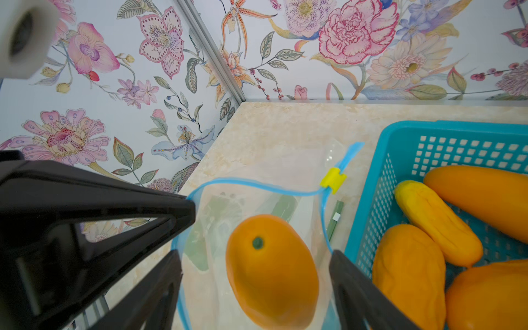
If you guide a person sharing the camera's view toward the yellow fruit at x=424, y=208 by clock directions, with 12 straight ahead, is it closer to 3 o'clock or 9 o'clock?

3 o'clock.

After spinning the image half a turn, is the yellow fruit at x=424, y=208 on the left-hand side?

Yes.

